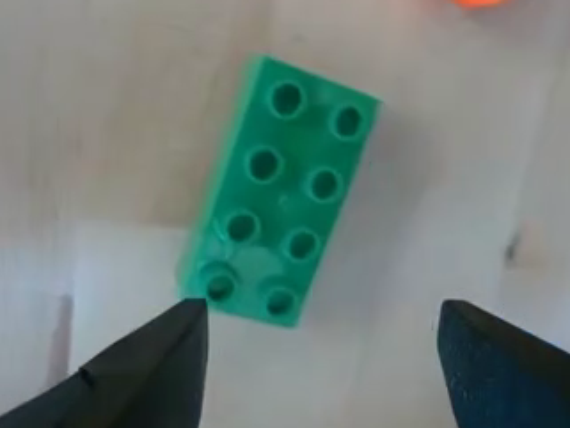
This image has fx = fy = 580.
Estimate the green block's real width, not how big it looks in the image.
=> Around 32 millimetres.
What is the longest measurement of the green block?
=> Around 60 millimetres.
